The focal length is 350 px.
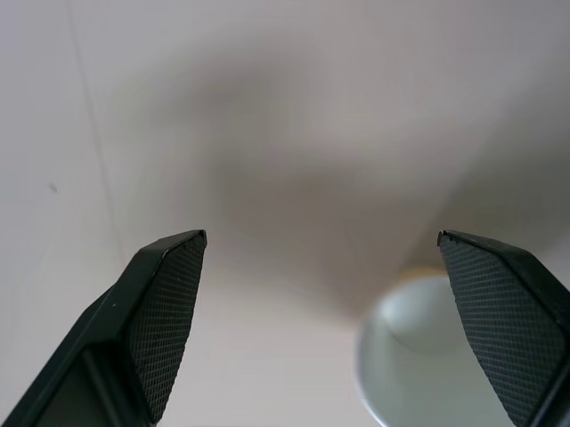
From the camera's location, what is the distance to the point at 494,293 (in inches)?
3.03

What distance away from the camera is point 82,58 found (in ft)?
0.969

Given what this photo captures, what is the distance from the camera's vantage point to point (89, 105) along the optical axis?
29.7cm

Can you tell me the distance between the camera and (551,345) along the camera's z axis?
6.1cm

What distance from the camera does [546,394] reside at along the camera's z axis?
0.064m

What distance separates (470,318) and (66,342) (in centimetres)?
9.0

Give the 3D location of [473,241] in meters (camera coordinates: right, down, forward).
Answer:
(0.047, 0.007, 0.087)

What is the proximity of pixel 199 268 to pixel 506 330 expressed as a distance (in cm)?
7.6

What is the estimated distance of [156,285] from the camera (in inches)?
2.67

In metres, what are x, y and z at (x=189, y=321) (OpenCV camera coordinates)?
(-0.025, 0.028, 0.090)

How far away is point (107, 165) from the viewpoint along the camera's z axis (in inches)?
11.71

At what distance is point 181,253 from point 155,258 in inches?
0.40

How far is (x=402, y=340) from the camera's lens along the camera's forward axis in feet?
0.622

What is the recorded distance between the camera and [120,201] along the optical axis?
0.295m

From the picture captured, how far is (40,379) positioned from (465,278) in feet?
0.307

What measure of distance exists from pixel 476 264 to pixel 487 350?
0.020m

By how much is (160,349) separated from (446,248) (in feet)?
0.265

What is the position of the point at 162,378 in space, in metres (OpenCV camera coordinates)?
(-0.025, 0.034, 0.072)
